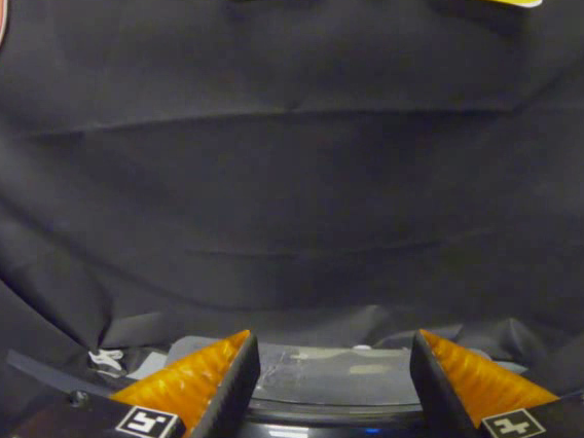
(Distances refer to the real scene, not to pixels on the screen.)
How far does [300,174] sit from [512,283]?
0.625 meters

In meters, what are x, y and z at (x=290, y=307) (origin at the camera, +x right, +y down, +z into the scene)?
(-0.008, 0.237, 0.749)

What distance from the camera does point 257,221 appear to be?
53.3cm

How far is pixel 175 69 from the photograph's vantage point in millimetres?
339

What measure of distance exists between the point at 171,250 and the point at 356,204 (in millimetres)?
358

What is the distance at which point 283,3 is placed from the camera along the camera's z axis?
0.912ft

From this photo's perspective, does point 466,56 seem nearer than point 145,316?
Yes

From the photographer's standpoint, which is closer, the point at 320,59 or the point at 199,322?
the point at 320,59

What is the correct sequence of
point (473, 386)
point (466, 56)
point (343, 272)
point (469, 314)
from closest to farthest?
1. point (473, 386)
2. point (466, 56)
3. point (343, 272)
4. point (469, 314)

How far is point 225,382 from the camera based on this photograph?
0.358ft

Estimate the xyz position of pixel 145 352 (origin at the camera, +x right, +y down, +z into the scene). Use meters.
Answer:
(-0.507, 0.504, 0.943)

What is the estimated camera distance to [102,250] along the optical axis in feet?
2.009

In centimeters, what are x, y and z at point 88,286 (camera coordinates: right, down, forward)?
(-56.5, 21.1, 76.3)

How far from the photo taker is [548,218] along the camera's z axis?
511 millimetres

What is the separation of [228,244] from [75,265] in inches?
17.29

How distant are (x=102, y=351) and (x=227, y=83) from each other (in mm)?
1067

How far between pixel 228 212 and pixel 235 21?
12.75 inches

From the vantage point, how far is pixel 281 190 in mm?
482

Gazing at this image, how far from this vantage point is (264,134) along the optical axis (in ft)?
1.341

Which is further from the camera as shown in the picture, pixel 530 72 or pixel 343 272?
pixel 343 272

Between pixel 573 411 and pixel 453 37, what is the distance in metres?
0.401

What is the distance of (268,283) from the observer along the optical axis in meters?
0.675

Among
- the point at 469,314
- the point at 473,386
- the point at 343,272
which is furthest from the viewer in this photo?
the point at 469,314
